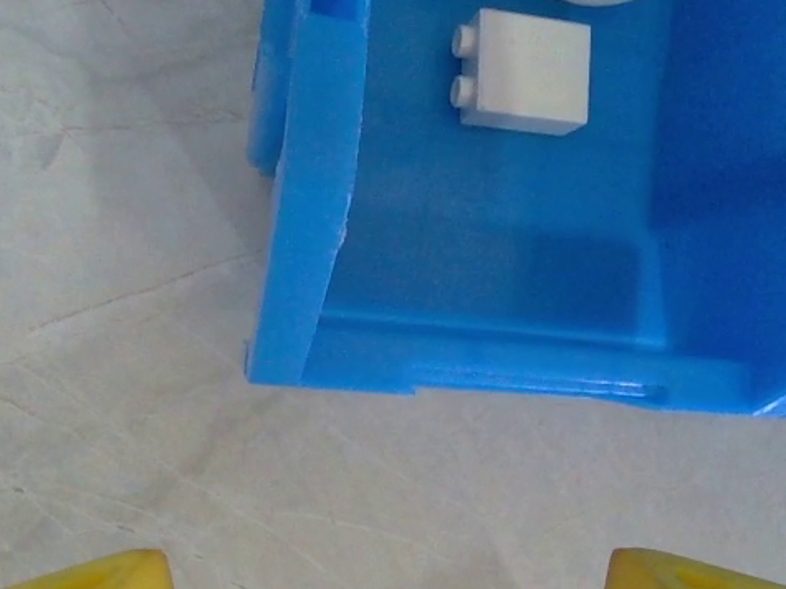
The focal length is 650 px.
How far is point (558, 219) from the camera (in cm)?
22.5
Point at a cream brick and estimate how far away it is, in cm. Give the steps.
Location: (525, 75)
Opposite edges: (464, 65), (589, 80)
Apparent size = sqrt((589 - 464)**2 + (80 - 65)**2) = 126 px
True size ~ 4.1 cm
Distance from the camera = focal length * true size / apparent size = 650 * 4.1 / 126 = 21.2 cm
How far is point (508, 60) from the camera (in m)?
0.201
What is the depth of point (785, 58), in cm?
18.3
